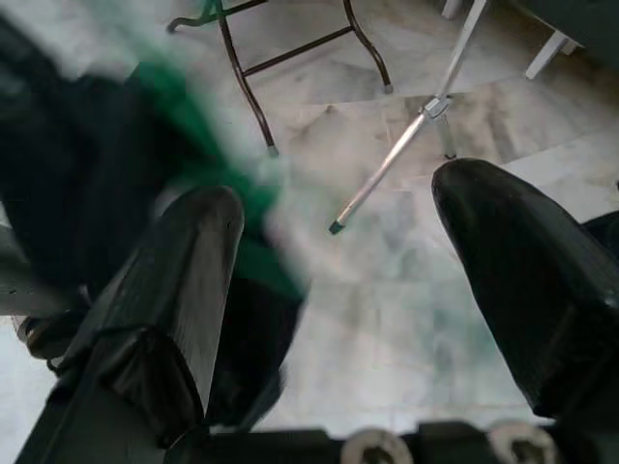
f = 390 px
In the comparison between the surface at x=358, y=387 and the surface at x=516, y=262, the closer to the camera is the surface at x=516, y=262.
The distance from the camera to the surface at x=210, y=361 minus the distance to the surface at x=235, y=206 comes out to -2 centimetres.
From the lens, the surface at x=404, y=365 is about 86 centimetres away.
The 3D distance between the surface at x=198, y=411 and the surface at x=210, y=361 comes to 1 centimetre.
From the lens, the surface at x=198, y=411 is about 7 centimetres away.
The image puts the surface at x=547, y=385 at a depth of 7 centimetres.
